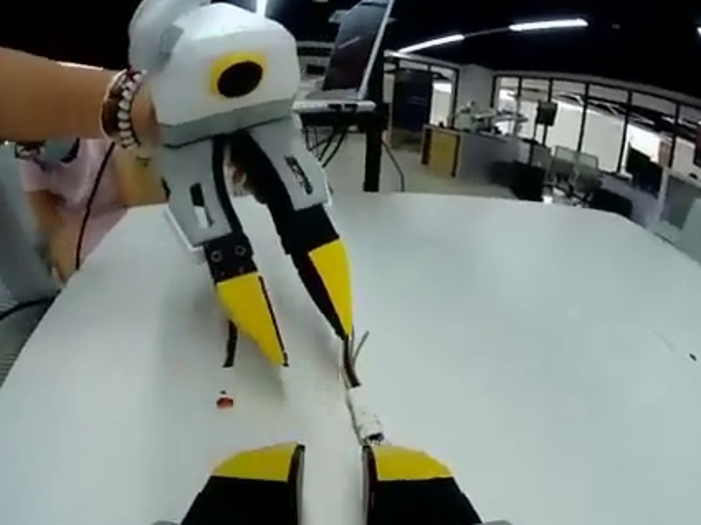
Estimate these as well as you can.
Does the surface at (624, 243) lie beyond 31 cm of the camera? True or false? true
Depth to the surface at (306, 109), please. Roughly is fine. 50 cm
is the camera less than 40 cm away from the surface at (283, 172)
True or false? true
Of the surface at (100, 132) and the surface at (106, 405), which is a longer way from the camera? the surface at (100, 132)
